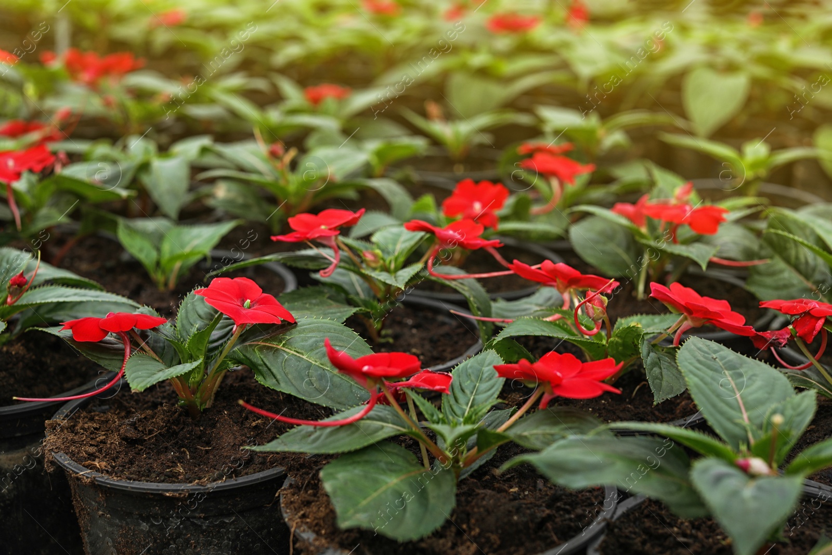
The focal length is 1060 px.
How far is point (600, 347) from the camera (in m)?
0.54
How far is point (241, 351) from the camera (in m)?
0.53
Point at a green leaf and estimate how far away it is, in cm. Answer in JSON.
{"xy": [622, 467], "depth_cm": 41.8}
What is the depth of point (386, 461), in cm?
47.4
